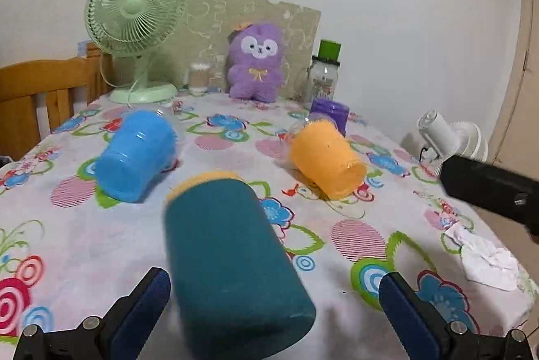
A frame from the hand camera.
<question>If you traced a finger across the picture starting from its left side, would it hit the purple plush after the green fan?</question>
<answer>Yes</answer>
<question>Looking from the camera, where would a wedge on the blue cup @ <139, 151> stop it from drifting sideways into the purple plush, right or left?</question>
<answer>Right</answer>
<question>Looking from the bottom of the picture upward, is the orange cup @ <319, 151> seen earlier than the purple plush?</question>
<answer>Yes</answer>
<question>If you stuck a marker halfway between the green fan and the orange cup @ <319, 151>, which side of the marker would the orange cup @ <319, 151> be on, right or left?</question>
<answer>Right</answer>
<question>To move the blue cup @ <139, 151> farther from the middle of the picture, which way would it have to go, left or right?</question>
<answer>Left</answer>
